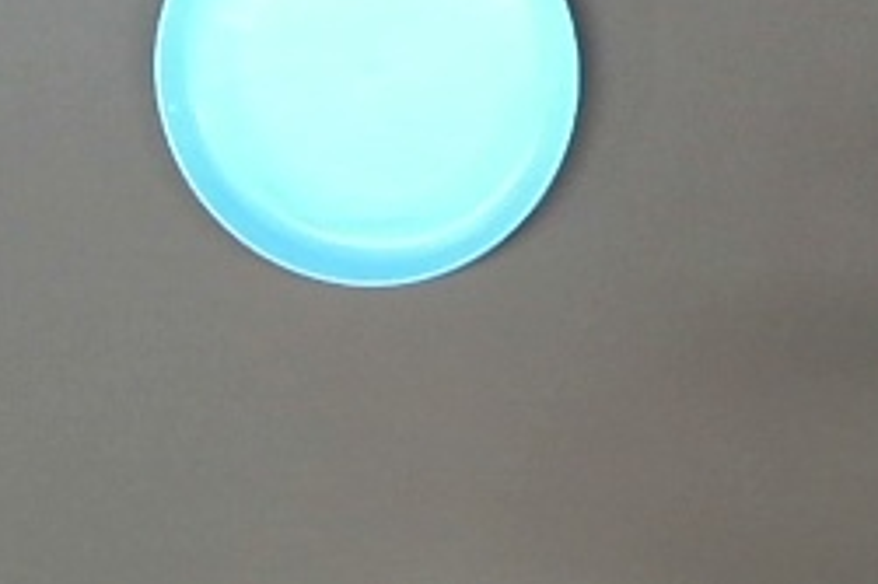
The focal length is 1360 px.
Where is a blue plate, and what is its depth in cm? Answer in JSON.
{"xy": [365, 68], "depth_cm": 59.8}
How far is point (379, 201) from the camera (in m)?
0.609
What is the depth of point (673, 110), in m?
0.598
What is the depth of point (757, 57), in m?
0.591
